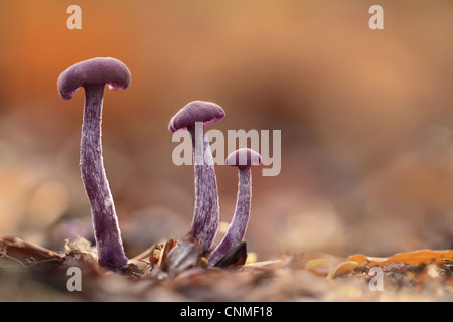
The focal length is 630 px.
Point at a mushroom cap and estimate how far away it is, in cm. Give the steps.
Position in the image: (94, 75)
Opposite edges: (58, 82), (128, 69)
Span in the image = √((128 − 58)² + (82 − 69)²) = 71 px
True span ≈ 2.3 cm
Distance from the camera = focal length × true span / span in the image = 630 × 2.3 / 71 = 20.4 cm
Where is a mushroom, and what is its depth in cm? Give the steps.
Position in the image: (93, 150)
Opposite edges: (89, 59), (107, 267)
Span in the image = √((107 − 89)² + (267 − 59)²) = 209 px
True span ≈ 7.0 cm
Distance from the camera = focal length × true span / span in the image = 630 × 7.0 / 209 = 21.1 cm
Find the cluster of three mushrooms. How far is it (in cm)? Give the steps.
Position in the image: (203, 170)
Opposite edges: (58, 79), (236, 243)
Span in the image = √((236 − 58)² + (243 − 79)²) = 242 px
True span ≈ 8.2 cm
Distance from the camera = focal length × true span / span in the image = 630 × 8.2 / 242 = 21.3 cm
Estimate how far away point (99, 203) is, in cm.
21.4
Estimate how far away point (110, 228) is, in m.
0.214
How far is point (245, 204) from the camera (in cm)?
23.1
